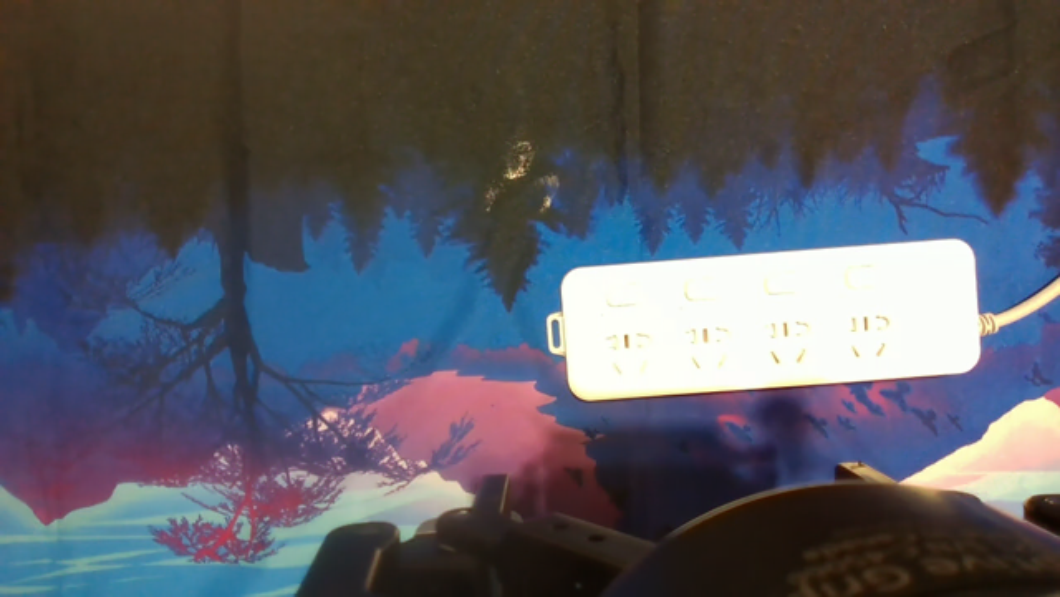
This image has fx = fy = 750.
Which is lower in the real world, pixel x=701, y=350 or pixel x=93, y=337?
Pixel x=93, y=337
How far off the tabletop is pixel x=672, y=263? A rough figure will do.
0.02 m
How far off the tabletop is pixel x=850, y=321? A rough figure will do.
0.03 m
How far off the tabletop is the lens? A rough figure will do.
0.43 m
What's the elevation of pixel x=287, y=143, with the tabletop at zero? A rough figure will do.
0.00 m
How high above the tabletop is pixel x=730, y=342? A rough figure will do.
0.03 m
